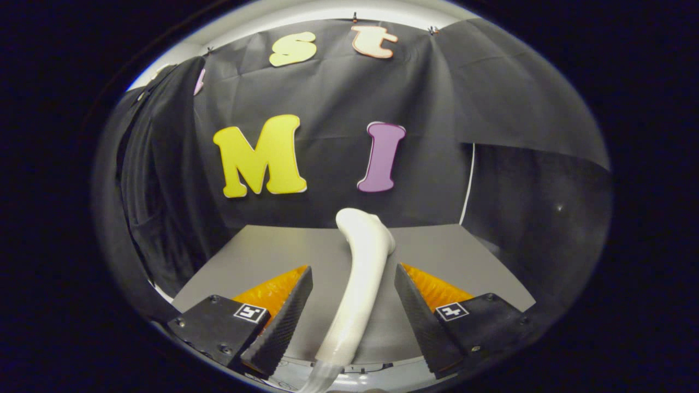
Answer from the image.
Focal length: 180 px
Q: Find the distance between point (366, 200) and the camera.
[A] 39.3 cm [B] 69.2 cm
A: [B]
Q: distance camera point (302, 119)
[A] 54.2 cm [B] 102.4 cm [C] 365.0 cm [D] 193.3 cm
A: [A]
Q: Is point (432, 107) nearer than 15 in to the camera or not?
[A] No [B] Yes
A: [A]
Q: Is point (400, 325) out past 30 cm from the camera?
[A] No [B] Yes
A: [A]
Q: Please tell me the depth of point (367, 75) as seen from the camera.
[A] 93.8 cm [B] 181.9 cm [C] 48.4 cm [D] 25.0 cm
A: [C]
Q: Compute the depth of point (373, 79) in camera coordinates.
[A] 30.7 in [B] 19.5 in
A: [B]
